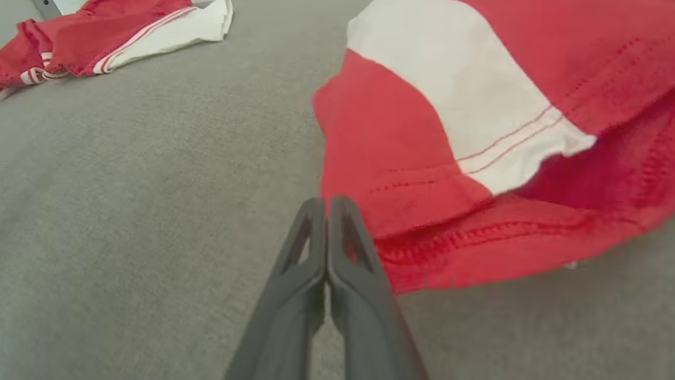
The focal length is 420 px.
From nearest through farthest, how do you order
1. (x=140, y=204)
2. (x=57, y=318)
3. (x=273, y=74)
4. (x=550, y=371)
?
1. (x=550, y=371)
2. (x=57, y=318)
3. (x=140, y=204)
4. (x=273, y=74)

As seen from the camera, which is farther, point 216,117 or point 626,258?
point 216,117

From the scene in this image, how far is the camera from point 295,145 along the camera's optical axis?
9.97 inches

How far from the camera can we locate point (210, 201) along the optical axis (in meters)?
0.24

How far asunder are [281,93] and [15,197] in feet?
0.69

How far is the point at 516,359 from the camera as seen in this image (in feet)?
0.46

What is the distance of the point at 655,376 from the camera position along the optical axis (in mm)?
126

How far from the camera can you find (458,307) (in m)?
0.16

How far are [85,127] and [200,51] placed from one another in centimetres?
12.4

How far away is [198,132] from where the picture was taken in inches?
11.41

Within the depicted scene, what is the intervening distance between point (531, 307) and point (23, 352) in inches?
9.21

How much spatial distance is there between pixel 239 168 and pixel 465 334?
0.528ft

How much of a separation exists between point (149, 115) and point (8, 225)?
0.12 m

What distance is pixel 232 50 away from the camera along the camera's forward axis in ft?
1.27

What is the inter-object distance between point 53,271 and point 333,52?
0.24 m

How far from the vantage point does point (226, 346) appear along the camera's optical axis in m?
0.17

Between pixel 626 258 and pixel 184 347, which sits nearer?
pixel 626 258

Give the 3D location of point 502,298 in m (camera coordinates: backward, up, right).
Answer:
(-0.156, -0.041, 0.063)

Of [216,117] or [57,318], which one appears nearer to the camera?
[57,318]

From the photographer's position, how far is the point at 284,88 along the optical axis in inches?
12.04

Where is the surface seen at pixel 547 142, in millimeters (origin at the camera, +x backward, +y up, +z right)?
(-140, 16, 71)

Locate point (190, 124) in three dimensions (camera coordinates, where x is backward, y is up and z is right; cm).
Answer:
(-30.1, 4.7, -10.4)

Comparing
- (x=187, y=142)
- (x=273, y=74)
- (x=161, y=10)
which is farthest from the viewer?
(x=161, y=10)
